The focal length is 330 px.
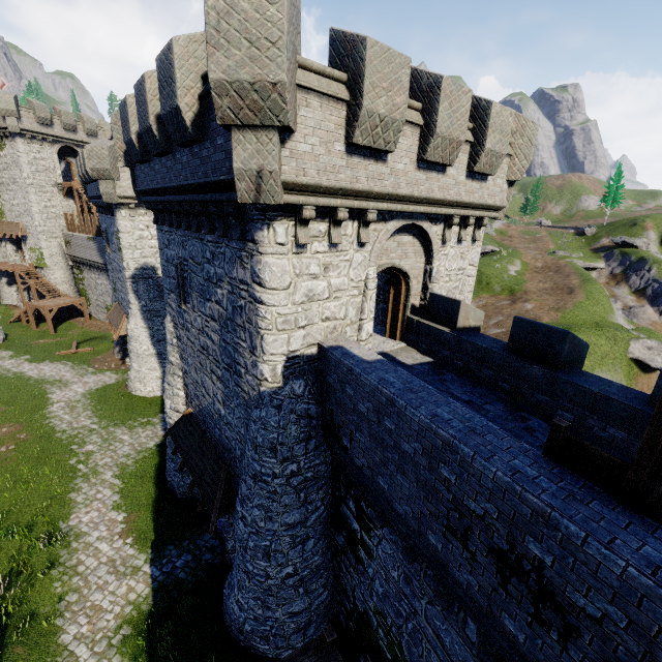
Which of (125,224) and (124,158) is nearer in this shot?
(124,158)

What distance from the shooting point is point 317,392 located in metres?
9.30

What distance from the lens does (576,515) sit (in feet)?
12.9

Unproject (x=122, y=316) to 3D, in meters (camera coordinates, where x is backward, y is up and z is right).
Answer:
(-26.20, 1.19, -16.50)

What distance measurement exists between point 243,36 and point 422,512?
28.7 ft

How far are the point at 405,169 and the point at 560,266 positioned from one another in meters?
50.4

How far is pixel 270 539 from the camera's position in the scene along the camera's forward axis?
9312 millimetres

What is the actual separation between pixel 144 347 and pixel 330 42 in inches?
923

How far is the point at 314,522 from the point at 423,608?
148 inches

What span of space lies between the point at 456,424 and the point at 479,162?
27.5 feet

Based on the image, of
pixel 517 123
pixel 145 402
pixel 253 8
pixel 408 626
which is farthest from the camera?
pixel 145 402

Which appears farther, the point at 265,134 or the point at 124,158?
the point at 124,158

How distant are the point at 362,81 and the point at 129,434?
22946mm

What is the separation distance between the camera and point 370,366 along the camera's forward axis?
762cm

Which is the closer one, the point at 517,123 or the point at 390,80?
the point at 390,80

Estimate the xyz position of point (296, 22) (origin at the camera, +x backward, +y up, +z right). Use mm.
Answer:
(-5871, 5477, -615)

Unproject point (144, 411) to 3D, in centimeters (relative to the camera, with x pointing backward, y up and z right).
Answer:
(-2364, -573, -1333)

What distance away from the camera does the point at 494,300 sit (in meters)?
41.9

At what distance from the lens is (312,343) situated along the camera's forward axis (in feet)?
29.5

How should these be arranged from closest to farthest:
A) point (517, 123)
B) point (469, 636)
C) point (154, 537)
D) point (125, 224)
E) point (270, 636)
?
point (469, 636), point (270, 636), point (517, 123), point (154, 537), point (125, 224)

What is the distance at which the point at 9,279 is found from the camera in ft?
139

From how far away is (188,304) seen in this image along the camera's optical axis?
1251 centimetres

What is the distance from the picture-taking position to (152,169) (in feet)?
37.1
